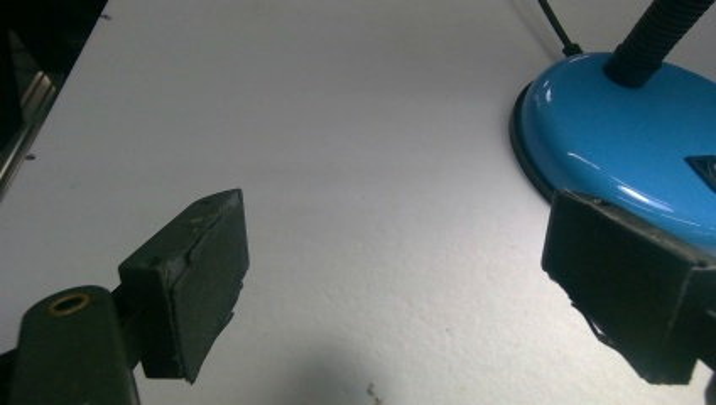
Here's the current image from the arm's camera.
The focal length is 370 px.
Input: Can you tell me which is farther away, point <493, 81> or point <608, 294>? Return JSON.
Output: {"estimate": "point <493, 81>"}
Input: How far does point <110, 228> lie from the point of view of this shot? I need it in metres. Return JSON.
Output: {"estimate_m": 0.153}
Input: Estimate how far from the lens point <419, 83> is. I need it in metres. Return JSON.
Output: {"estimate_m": 0.229}
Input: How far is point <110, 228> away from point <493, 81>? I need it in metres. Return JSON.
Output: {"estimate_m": 0.228}
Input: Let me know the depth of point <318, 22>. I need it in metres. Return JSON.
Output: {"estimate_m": 0.259}
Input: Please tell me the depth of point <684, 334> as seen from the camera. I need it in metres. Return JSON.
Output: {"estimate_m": 0.064}
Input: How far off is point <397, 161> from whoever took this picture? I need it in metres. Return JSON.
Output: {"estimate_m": 0.189}
